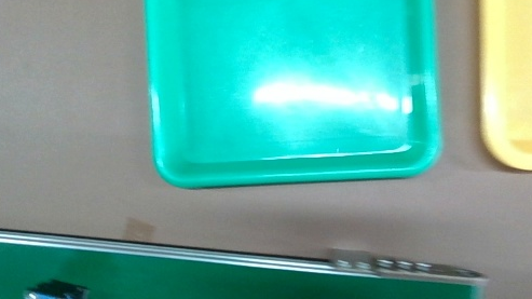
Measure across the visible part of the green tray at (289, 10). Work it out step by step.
Real size ≈ 25.1 cm
Edges: (148, 45), (434, 32)
Size in pixels = √((434 - 148)² + (45 - 32)²) = 286 px
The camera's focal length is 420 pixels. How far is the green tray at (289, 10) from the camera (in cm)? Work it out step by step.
Distance from the camera = focal length × real size / size in pixels = 420 × 25.1 / 286 = 36.9 cm
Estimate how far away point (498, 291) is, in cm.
36.9
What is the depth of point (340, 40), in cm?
37.9
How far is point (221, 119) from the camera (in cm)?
39.2
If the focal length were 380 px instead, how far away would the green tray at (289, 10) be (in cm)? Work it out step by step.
Distance from the camera = focal length × real size / size in pixels = 380 × 25.1 / 286 = 33.3 cm
